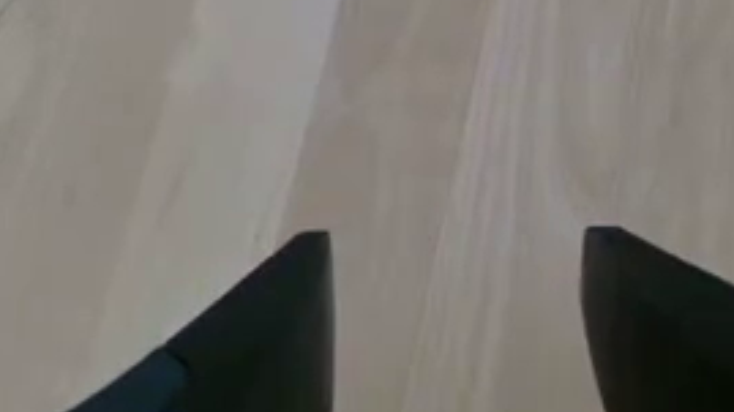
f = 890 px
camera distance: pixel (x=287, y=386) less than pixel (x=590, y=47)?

Yes.

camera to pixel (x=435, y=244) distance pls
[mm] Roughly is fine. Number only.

263

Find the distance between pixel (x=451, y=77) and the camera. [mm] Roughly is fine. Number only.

270

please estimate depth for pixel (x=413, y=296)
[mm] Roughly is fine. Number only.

261

